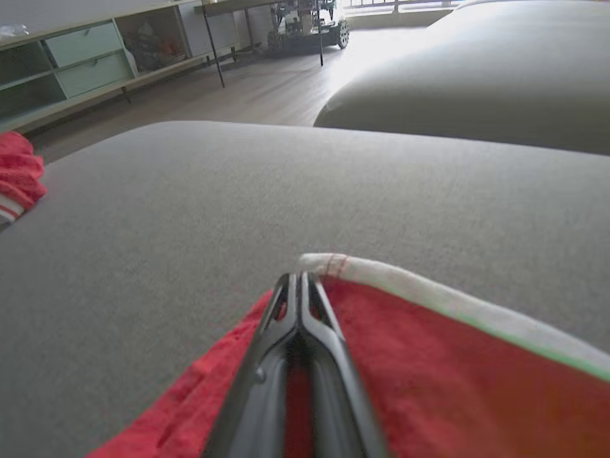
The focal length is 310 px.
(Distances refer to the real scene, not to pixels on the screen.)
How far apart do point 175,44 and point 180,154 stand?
251.0 cm

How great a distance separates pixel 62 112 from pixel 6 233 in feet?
7.756

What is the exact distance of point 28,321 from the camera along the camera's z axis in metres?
0.156

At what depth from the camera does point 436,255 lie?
6.03 inches

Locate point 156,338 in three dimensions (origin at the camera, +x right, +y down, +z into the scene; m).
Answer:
(-0.067, 0.049, 0.135)

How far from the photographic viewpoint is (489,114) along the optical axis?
414 millimetres

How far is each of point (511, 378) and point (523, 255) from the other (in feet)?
0.242

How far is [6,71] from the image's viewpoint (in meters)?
1.638

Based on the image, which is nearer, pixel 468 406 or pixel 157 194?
pixel 468 406

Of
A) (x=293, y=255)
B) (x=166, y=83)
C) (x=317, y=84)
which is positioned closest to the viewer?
(x=293, y=255)

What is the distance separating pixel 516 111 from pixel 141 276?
1.491 ft

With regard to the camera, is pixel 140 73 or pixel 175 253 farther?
pixel 140 73

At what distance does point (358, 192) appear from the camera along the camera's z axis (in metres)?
0.211

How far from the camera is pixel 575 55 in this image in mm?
500

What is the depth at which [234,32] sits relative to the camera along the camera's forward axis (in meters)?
2.679

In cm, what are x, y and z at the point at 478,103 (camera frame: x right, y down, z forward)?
(22.3, -16.1, 42.2)

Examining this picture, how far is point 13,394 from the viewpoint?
0.407 ft
